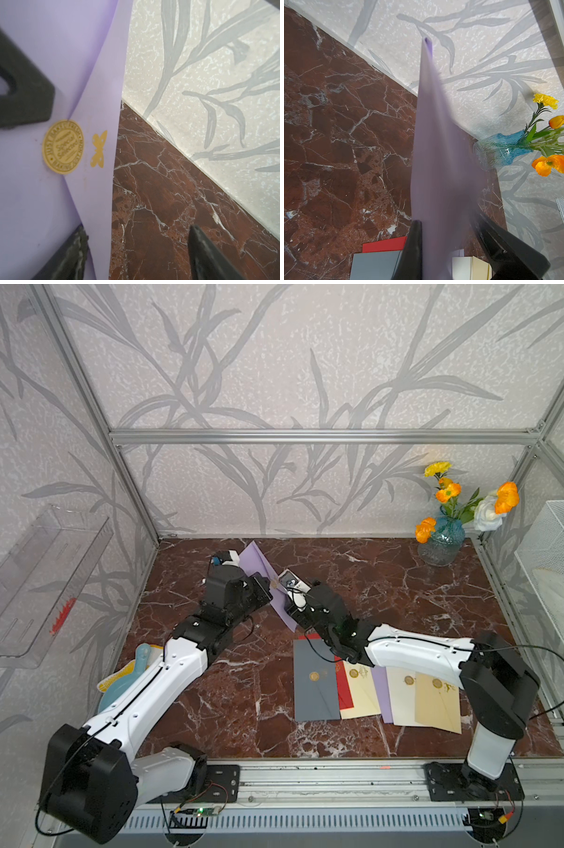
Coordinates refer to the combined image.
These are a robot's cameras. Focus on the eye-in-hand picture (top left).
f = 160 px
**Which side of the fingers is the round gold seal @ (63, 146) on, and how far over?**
That's 3.7cm to the left.

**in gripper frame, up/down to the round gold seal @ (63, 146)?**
5.1cm up relative to the gripper axis.

